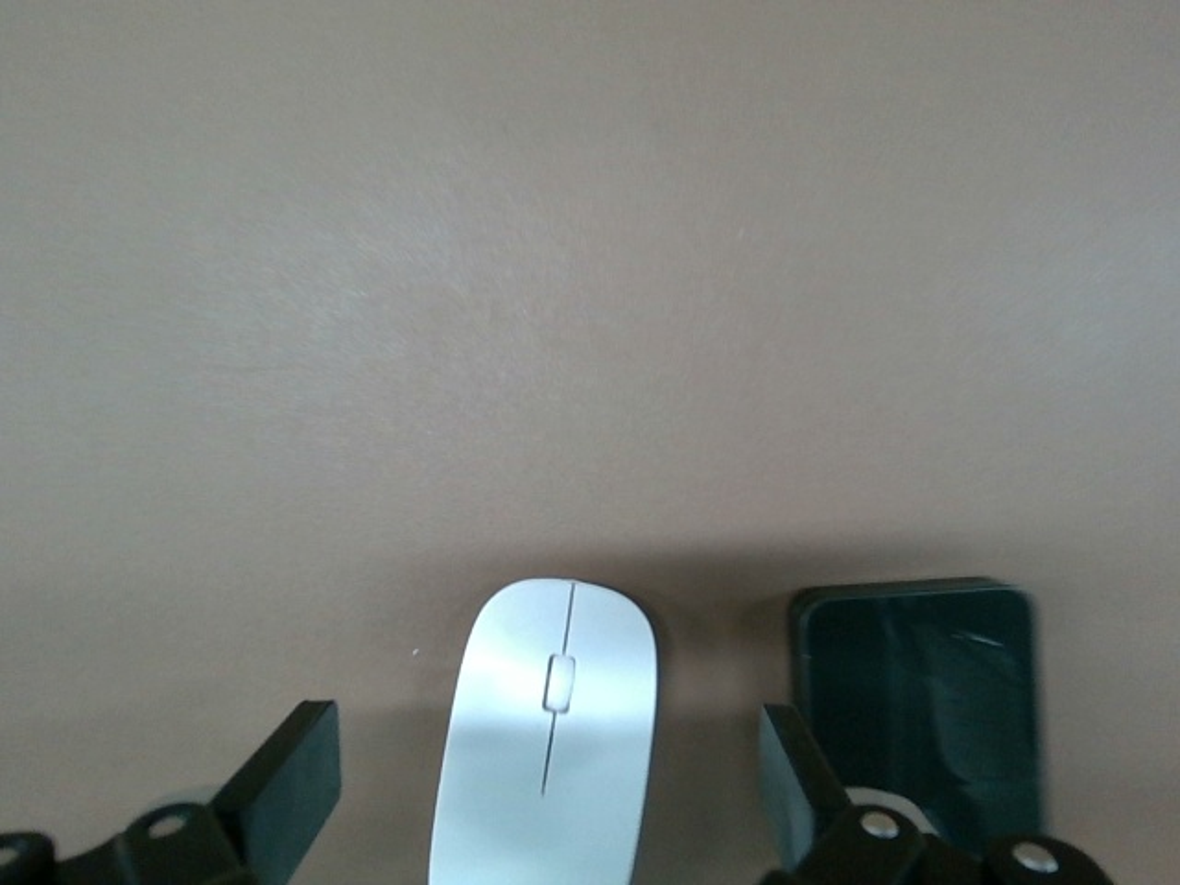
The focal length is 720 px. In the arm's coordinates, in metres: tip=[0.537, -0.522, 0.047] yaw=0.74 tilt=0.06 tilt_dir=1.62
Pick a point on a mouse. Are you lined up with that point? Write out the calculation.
Mouse: pixel (546, 756)
Where the gripper would land: (553, 670)
Offset right in the image ≈ -0.002 m
Offset up in the image ≈ -0.023 m
Image right, in the arm's axes = (cos(yaw), sin(yaw)) = (cos(0.74), sin(0.74)) = (0.738, 0.674)
Image up, in the arm's axes = (-sin(yaw), cos(yaw)) = (-0.674, 0.738)
Move = offset right · image right + offset up · image up = -0.002 · (0.738, 0.674) + (-0.023) · (-0.674, 0.738) = (0.014, -0.018) m
Goal = tip + move = (0.537, -0.522) + (0.014, -0.018) = (0.551, -0.540) m
Length of the move = √(0.014² + (-0.018)²) = 0.023 m
Lined up (within 0.02 m)? 0.023 ≥ 0.02, so no
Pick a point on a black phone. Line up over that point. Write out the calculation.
Black phone: pixel (915, 672)
Where the gripper would land: (553, 670)
Offset right in the image ≈ 0.106 m
Offset up in the image ≈ -0.006 m
Image right, in the arm's axes = (cos(yaw), sin(yaw)) = (cos(0.74), sin(0.74)) = (0.738, 0.674)
Image up, in the arm's axes = (-sin(yaw), cos(yaw)) = (-0.674, 0.738)
Move = offset right · image right + offset up · image up = 0.106 · (0.738, 0.674) + (-0.006) · (-0.674, 0.738) = (0.082, 0.067) m
Goal = tip + move = (0.537, -0.522) + (0.082, 0.067) = (0.619, -0.455) m
Length of the move = √(0.082² + 0.067²) = 0.106 m
Already lined up (within 0.02 m)? 0.106 ≥ 0.02, so no
